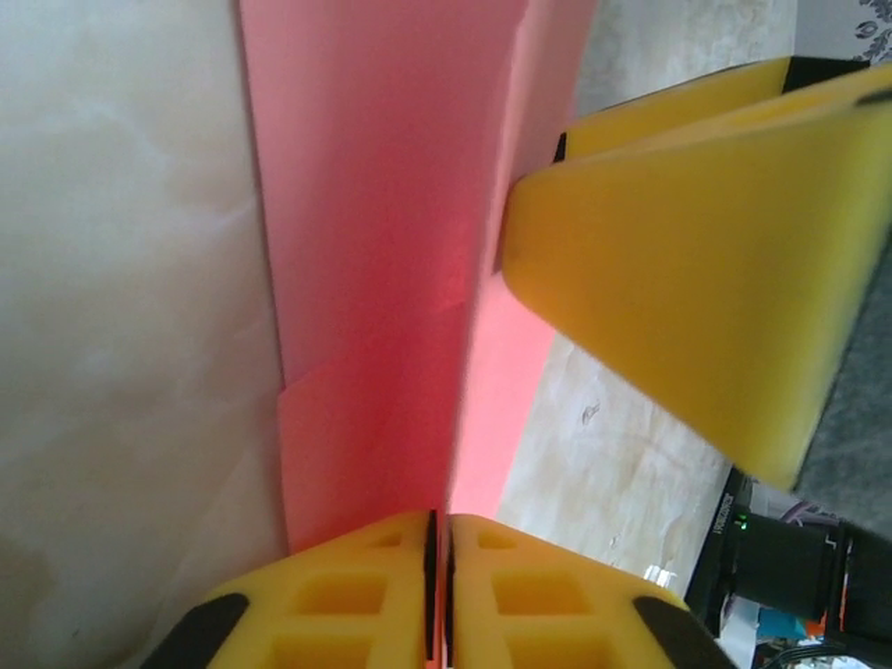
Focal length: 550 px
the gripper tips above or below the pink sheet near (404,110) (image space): below
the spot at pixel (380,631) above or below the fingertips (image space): below
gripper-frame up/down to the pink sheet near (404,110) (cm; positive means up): 6.7
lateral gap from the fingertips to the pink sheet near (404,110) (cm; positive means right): -0.5
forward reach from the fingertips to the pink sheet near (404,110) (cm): 1.1
